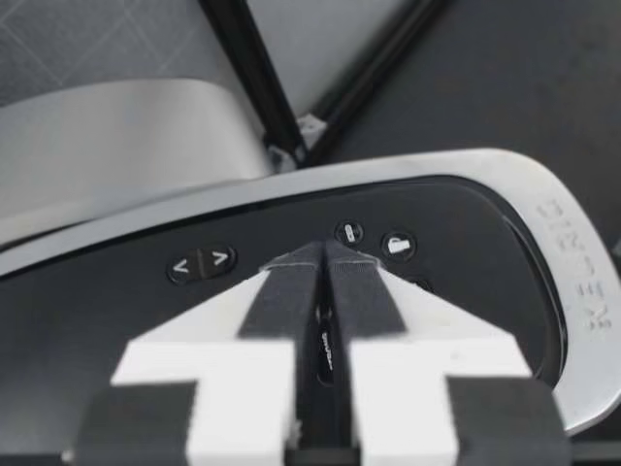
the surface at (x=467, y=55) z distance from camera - 54.2 cm
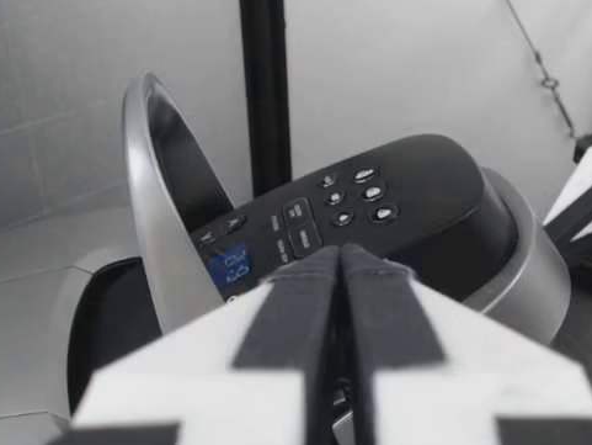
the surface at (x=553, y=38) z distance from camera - 74.4 cm
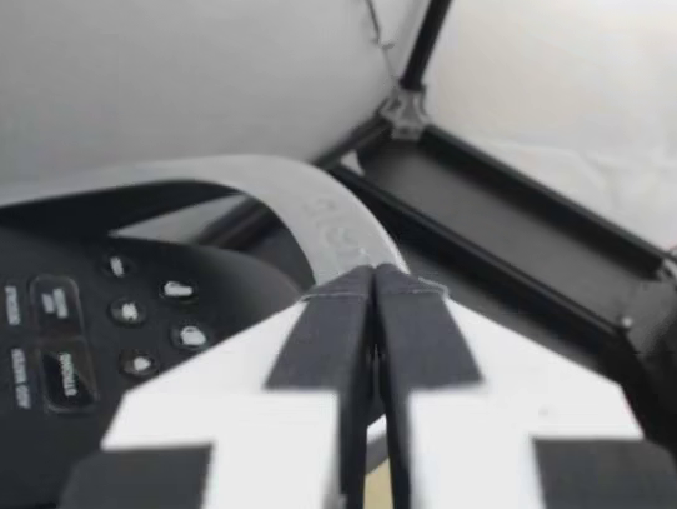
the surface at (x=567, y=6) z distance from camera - 84.7 cm
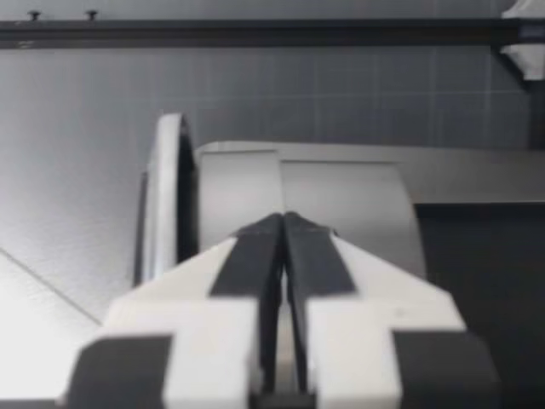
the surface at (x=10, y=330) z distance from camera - 44.9 cm
